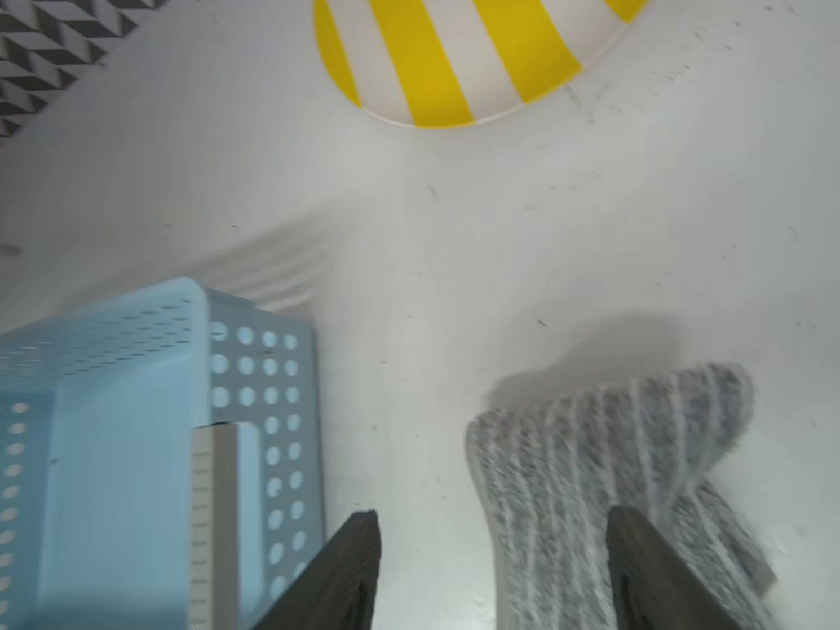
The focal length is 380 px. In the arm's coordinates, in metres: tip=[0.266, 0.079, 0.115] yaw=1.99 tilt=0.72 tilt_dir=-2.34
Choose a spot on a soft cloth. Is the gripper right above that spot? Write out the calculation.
Soft cloth: pixel (604, 434)
Spot straight below the gripper: (511, 457)
Offset right in the picture ≈ 0.039 m
Offset up in the picture ≈ 0.011 m
Picture right, in the arm's axes = (cos(yaw), sin(yaw)) = (cos(1.99), sin(1.99)) = (-0.407, 0.913)
Picture up, in the arm's axes = (-sin(yaw), cos(yaw)) = (-0.913, -0.407)
Move = offset right × picture right + offset up × picture up = 0.039 × (-0.407, 0.913) + 0.011 × (-0.913, -0.407) = (-0.026, 0.031) m
Target = tip + move = (0.266, 0.079) + (-0.026, 0.031) = (0.240, 0.110) m
Distance to move = √((-0.026)² + 0.031²) = 0.040 m
Lined up (within 0.02 m)? 0.040 ≥ 0.02, so no
